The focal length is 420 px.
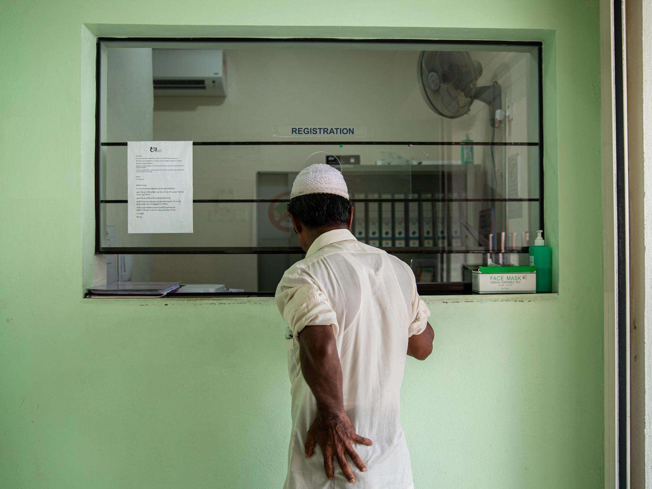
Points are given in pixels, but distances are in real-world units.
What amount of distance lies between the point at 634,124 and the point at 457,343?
104cm

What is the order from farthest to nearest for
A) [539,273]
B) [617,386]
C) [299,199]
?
[539,273]
[617,386]
[299,199]

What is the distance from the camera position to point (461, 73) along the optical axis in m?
1.98

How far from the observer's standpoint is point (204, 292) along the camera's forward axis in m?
1.79

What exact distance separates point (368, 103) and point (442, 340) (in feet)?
4.01

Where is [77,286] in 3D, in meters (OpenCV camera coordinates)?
(-0.98, 0.17, 1.70)

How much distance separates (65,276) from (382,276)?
131 centimetres

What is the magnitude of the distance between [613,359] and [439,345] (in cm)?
61

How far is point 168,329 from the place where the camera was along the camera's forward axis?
66.8 inches

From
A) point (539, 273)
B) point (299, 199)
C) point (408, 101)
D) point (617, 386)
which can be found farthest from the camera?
point (408, 101)

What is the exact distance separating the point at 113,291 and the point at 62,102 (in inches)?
30.8

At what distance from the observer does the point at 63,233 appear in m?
1.70

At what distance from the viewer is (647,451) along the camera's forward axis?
146 centimetres

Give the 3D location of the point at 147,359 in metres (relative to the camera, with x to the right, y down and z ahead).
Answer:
(-0.71, 0.46, 1.70)

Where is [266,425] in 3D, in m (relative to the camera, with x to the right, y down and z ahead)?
(-0.24, 0.72, 1.69)

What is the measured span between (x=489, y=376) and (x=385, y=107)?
4.45 feet

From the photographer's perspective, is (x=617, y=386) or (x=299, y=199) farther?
(x=617, y=386)

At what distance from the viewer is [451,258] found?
76.3 inches

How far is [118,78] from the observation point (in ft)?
7.29

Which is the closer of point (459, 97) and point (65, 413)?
point (65, 413)

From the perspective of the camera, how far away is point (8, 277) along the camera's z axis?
1.70m

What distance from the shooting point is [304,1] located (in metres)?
1.70

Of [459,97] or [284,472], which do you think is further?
[459,97]
